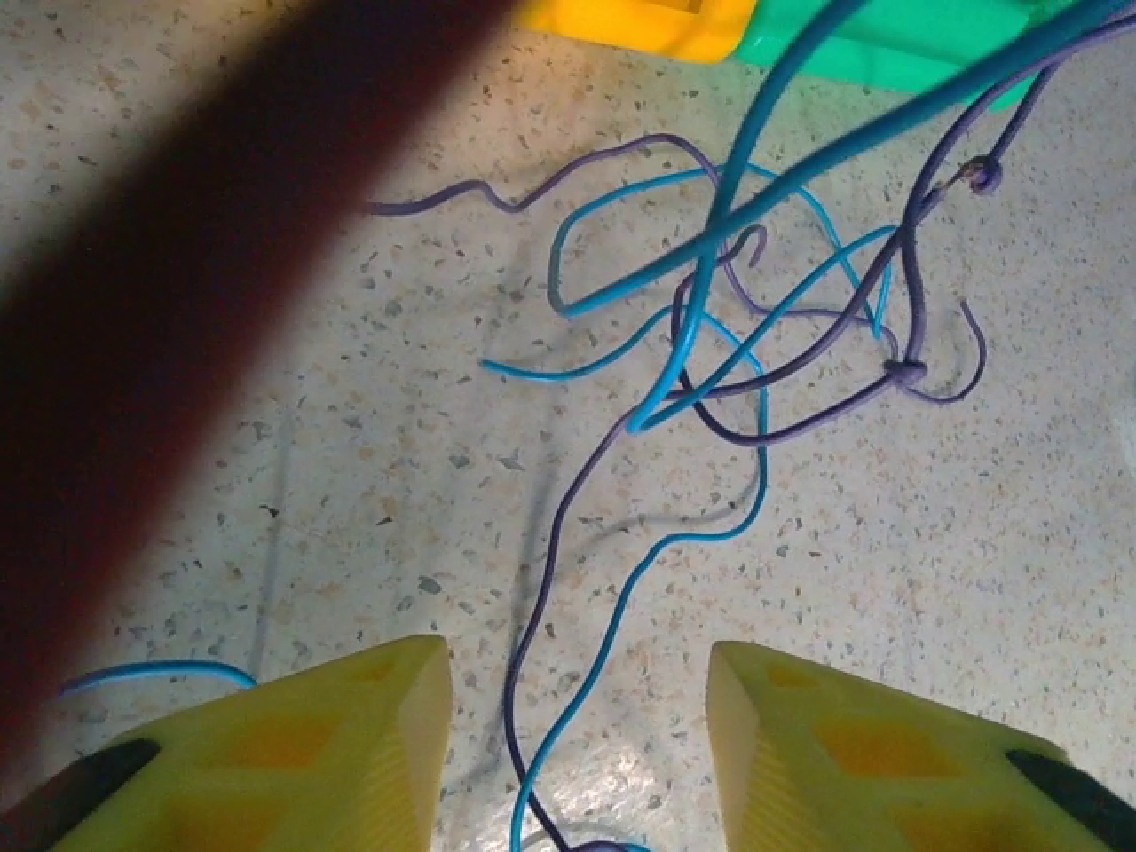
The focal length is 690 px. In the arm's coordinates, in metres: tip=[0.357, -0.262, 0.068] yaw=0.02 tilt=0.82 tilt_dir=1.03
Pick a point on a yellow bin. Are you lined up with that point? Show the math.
Yellow bin: pixel (696, 31)
Going straight down, the gripper lands at: (445, 638)
Gap right in the picture ≈ 0.041 m
Gap up in the picture ≈ 0.130 m
Picture right, in the arm's axes = (cos(yaw), sin(yaw)) = (cos(0.02), sin(0.02)) = (1.000, 0.020)
Picture up, in the arm's axes = (-sin(yaw), cos(yaw)) = (-0.020, 1.000)
Move = gap right * picture right + gap up * picture up = 0.041 * (1.000, 0.020) + 0.130 * (-0.020, 1.000) = (0.038, 0.131) m
Goal = tip + move = (0.357, -0.262) + (0.038, 0.131) = (0.395, -0.131) m
Length of the move = sqrt(0.038^2 + 0.131^2) = 0.136 m
Lined up (within 0.02 m)? 0.136 >= 0.02, so no
